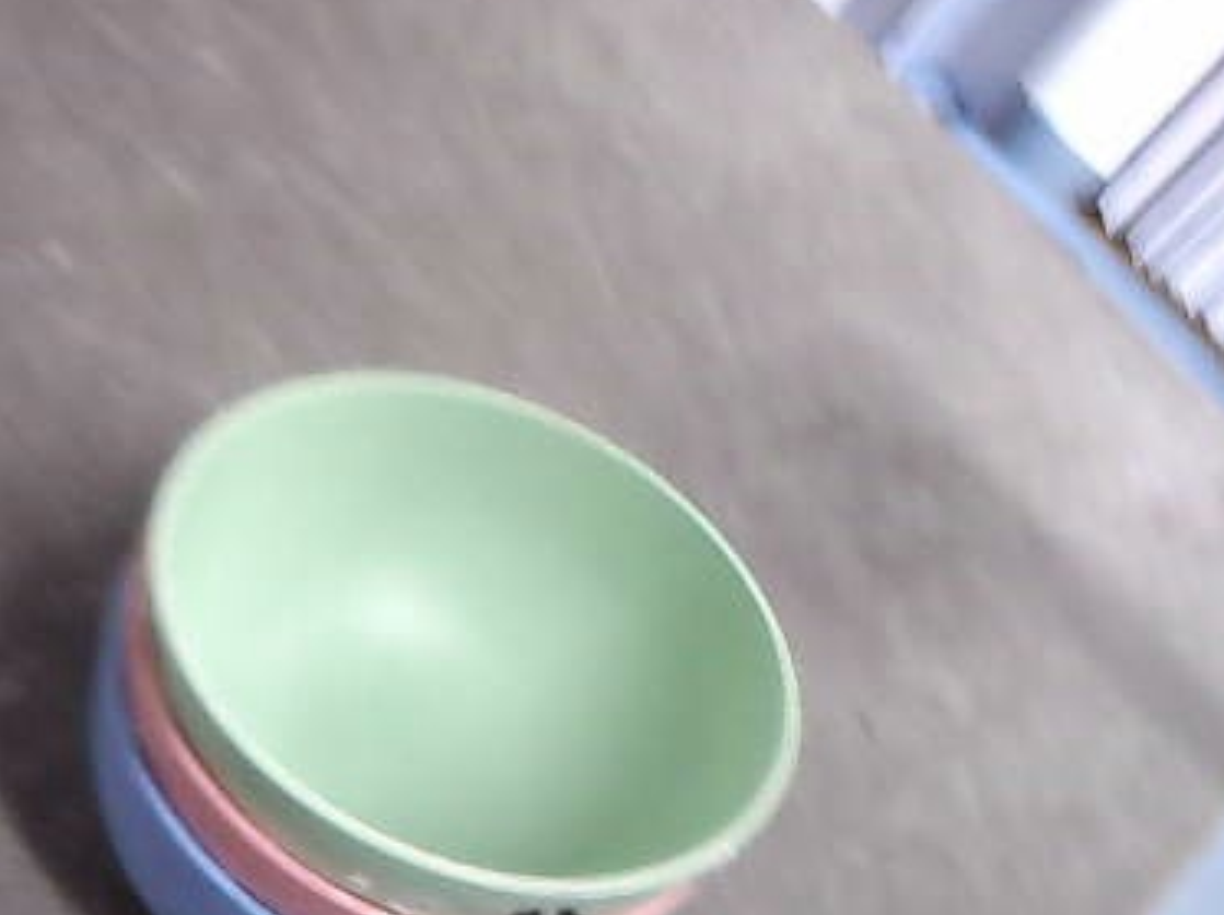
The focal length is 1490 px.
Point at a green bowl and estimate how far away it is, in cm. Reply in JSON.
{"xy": [470, 637], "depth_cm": 41.3}
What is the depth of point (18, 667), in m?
0.397
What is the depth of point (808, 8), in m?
0.998
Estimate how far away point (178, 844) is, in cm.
29.9
